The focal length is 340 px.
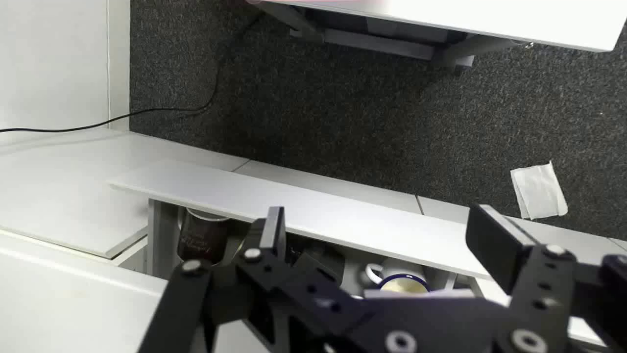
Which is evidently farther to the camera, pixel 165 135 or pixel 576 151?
pixel 165 135

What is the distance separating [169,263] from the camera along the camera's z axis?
2.227 ft

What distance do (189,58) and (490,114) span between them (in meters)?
1.12

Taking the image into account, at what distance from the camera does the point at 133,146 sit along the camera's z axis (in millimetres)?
1154

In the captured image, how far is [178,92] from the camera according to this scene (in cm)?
134.1

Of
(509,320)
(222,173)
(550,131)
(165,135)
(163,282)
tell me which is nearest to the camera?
(509,320)

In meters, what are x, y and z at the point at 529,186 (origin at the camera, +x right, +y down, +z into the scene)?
(0.788, 0.036, 1.195)

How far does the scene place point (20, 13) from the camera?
2.969 ft

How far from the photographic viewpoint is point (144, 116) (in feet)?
4.59

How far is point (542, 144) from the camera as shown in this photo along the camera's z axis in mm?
1158

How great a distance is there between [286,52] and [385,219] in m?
0.84

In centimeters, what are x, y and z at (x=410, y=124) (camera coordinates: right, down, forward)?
(36.9, -18.6, 121.5)

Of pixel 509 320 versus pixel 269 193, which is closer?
pixel 509 320

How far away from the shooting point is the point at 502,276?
0.435 ft

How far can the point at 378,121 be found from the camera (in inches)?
48.40

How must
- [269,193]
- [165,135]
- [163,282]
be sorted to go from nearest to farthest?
[163,282]
[269,193]
[165,135]

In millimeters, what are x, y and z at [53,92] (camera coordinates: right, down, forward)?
(-792, -258, 1043)

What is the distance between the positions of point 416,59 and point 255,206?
34.15 inches

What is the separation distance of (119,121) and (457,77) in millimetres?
1291

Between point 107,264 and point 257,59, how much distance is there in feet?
2.98

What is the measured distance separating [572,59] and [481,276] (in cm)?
99.3

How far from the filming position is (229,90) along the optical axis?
1300 millimetres

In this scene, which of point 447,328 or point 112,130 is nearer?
point 447,328
